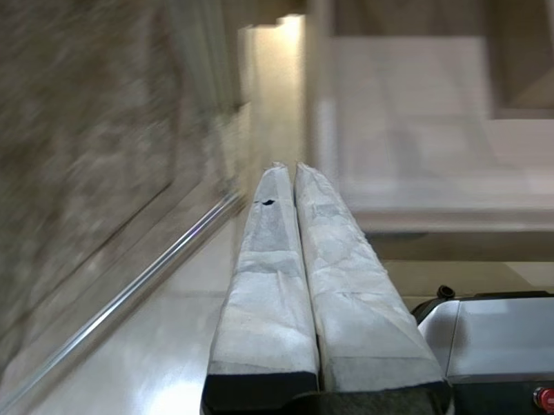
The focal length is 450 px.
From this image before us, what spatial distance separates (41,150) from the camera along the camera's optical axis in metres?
0.739

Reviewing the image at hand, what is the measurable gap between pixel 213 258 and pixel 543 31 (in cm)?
54.7

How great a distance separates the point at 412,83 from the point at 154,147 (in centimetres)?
44.5

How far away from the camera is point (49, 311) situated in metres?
0.680

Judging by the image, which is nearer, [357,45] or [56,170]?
[357,45]

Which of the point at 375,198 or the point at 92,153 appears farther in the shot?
the point at 92,153

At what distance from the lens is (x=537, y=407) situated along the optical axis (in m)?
0.512

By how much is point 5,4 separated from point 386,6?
2.308 feet

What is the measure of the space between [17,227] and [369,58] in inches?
23.78

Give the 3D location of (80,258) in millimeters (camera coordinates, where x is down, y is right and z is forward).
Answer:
(84, -321, 701)

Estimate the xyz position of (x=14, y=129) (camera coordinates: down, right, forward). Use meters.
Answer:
(-0.136, -0.462, 0.747)

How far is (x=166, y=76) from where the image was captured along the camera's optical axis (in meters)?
0.222

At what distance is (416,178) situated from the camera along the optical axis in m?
0.540

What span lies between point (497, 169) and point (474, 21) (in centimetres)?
20.6

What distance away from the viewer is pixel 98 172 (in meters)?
0.738

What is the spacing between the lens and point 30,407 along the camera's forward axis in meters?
0.668

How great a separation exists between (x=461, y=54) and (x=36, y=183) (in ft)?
2.223

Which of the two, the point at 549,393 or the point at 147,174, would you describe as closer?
the point at 549,393

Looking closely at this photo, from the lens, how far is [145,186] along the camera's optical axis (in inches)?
29.22

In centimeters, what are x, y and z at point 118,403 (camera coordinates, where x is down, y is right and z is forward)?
(31.1, -25.2, 68.5)

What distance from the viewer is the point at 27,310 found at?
2.222 feet
